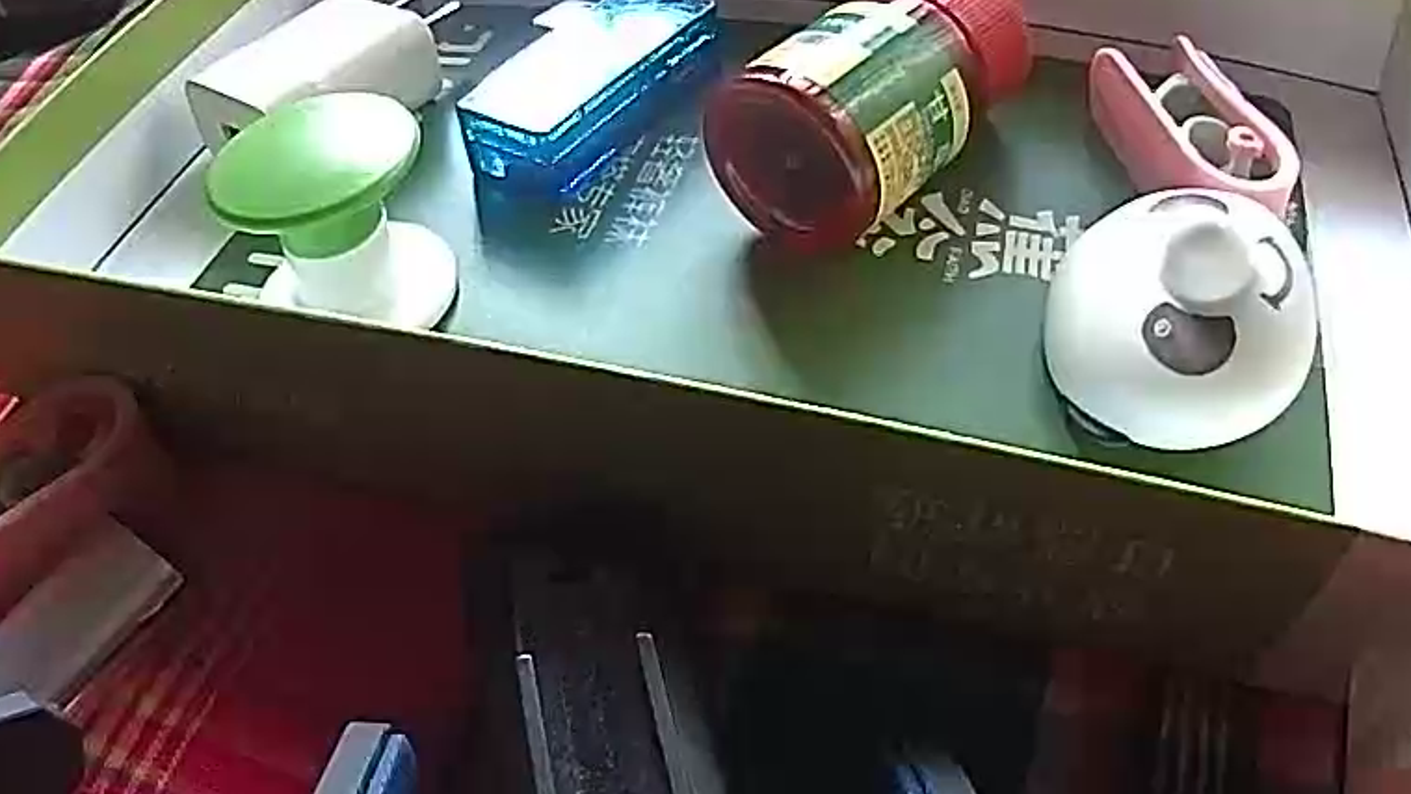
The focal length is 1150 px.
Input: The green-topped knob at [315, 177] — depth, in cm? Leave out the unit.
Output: 15.6
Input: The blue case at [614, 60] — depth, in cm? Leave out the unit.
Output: 19.6
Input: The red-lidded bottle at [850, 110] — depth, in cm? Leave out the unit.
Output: 15.7
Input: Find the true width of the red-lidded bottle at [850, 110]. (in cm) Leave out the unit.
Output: 3.0
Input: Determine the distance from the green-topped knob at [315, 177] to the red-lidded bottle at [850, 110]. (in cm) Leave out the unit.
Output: 7.7
